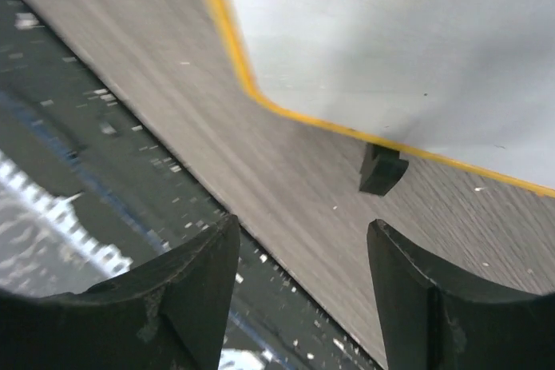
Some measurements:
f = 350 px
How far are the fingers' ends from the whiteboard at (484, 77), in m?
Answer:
~0.11 m
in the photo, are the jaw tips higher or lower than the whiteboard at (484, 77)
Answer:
lower
